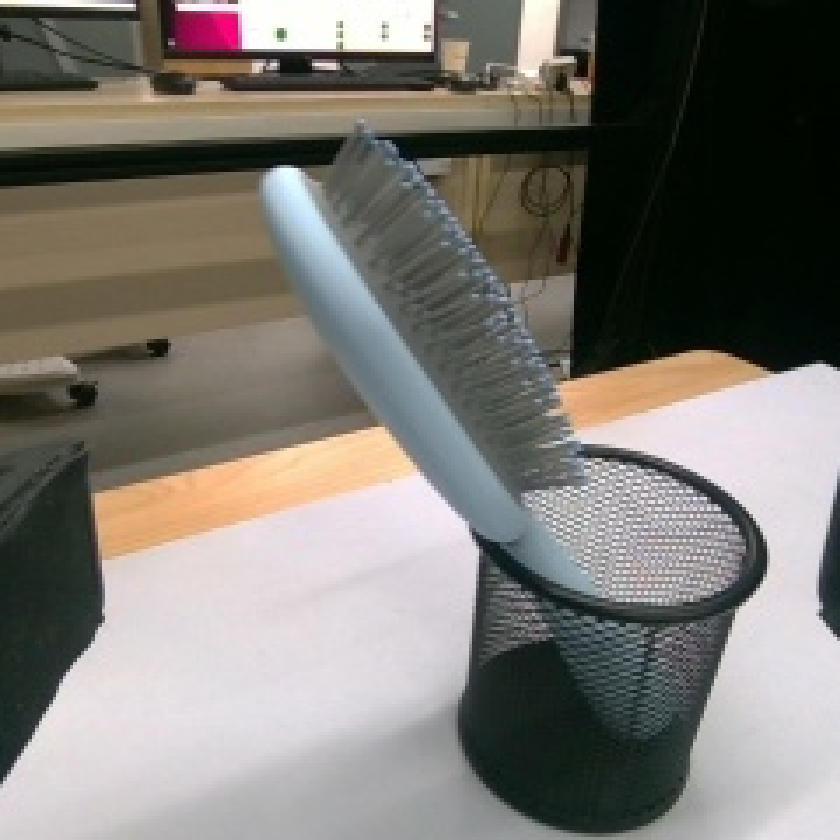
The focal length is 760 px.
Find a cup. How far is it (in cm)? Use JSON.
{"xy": [593, 663], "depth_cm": 21.4}
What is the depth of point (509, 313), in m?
0.184
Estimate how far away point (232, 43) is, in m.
1.565
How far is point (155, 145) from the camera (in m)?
0.981
